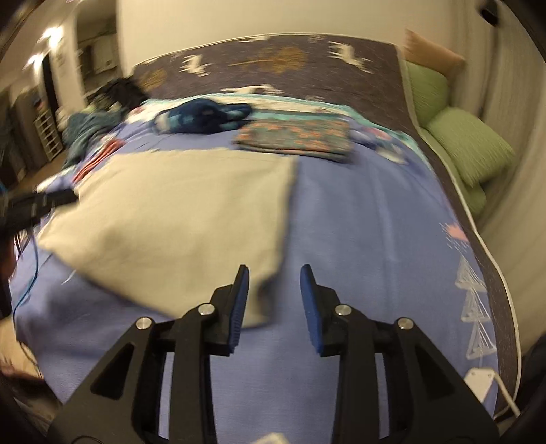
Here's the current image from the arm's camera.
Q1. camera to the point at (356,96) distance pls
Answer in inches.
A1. 34.1 inches.

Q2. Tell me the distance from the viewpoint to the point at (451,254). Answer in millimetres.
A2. 262 millimetres.

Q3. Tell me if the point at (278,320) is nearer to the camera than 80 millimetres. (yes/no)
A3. No.

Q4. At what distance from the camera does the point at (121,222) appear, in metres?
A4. 0.245 metres.

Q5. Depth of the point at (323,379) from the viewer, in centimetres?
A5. 13.0 centimetres.

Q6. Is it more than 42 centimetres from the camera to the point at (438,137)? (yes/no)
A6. Yes.

